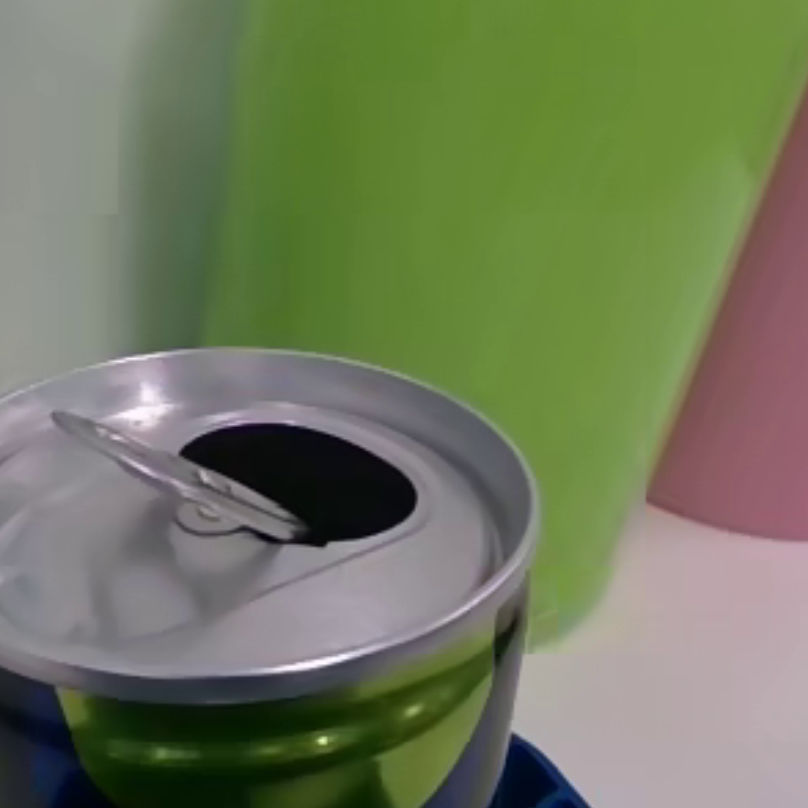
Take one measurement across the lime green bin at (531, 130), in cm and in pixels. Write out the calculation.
True span: about 14.1 cm
Edges: (233, 181), (729, 261)
Apparent span = sqrt((729 - 233)^2 + (261 - 181)^2) = 502 px
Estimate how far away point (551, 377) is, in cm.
28.9
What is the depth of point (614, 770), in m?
0.307
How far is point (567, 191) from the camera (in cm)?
26.2
